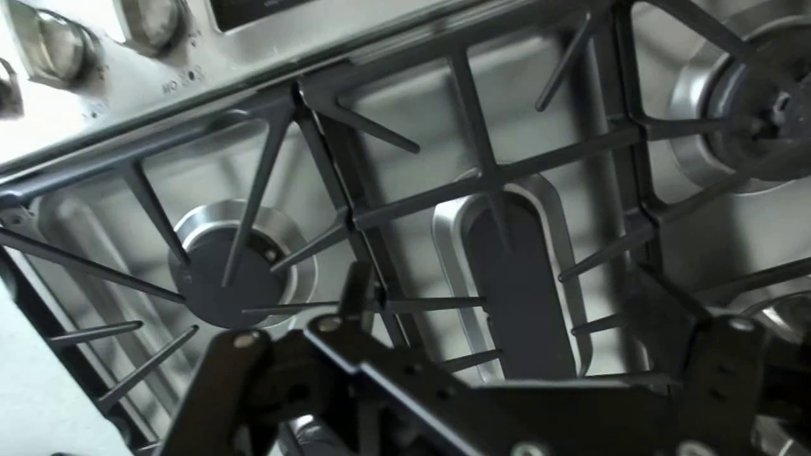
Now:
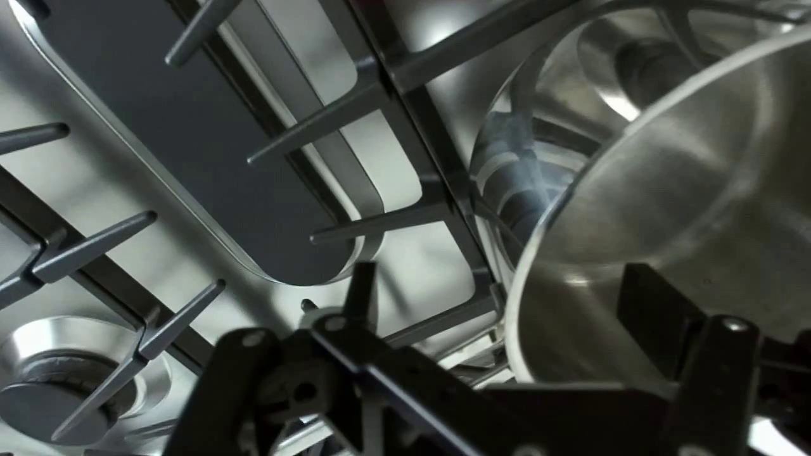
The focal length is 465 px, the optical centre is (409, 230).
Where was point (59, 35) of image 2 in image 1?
[477, 251]
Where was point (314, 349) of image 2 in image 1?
on the gripper
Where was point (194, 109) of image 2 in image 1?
[526, 297]
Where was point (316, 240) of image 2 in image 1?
hidden
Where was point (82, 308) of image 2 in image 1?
hidden
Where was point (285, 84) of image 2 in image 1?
[568, 284]
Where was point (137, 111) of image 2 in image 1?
[494, 293]
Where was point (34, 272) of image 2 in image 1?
hidden
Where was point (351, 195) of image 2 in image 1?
[581, 355]
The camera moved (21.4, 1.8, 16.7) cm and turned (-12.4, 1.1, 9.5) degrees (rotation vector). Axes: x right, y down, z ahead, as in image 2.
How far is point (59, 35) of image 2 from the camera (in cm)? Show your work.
Match in image 1: (477, 251)
Lens distortion: small
Corrected for the turn = (477, 251) rotated by (12.4, -1.1, -9.5) degrees = (463, 139)
Disparity in x = 463 − 59 = 404 px
Pixels from centre = 463 − 409 = 54 px
Depth = (focal length × move right − pixels from centre × move ahead) / disparity = (465 × 21.4 − 54 × 16.7) / 404 = (9951 − 901.8) / 404 = 9049.2 / 404 = 22.4 cm
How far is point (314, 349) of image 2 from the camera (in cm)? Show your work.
Match in image 1: it moves with the camera, so can't triangulate
Depth ≈ 11.1 cm
